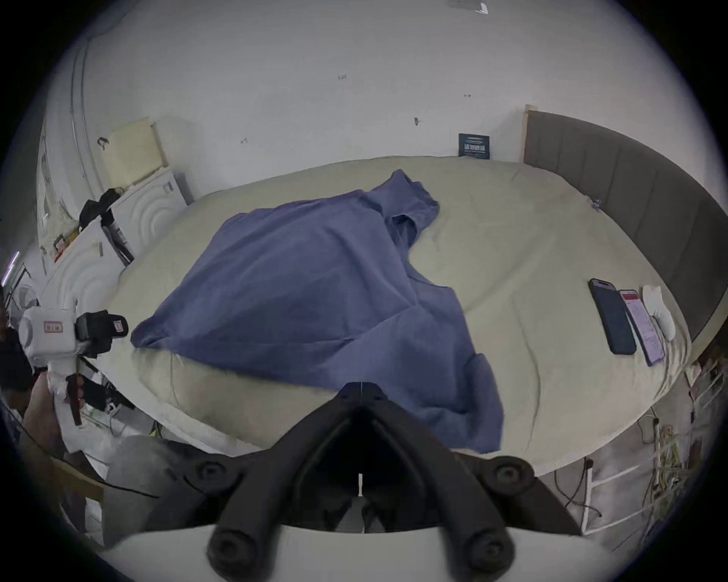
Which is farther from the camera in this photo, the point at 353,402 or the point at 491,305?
the point at 491,305

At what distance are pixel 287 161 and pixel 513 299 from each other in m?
1.269

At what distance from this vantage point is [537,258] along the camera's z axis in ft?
0.968

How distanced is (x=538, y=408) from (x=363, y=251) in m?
0.315

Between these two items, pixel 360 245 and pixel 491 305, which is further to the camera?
pixel 360 245

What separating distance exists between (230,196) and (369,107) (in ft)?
2.722

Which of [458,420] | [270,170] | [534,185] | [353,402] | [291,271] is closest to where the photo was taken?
[353,402]

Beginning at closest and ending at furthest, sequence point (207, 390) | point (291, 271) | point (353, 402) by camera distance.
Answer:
point (353, 402), point (207, 390), point (291, 271)

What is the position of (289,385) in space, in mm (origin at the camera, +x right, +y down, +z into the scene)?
(-82, 104, 215)

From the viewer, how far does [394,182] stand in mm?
478

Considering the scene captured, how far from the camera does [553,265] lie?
0.278 meters

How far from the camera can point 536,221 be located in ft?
1.198

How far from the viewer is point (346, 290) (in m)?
0.291

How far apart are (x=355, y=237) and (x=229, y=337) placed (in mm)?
256

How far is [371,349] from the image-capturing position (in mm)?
223

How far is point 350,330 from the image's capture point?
0.249 m

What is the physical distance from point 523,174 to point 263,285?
2.996 feet

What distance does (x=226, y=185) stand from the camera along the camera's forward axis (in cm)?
115.3

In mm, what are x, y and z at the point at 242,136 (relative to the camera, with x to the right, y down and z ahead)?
(-721, -917, 925)

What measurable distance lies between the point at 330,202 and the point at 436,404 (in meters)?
0.480

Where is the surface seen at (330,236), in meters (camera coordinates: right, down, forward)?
(-0.062, -0.102, 0.385)

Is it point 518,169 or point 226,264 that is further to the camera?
point 518,169

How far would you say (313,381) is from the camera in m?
0.211
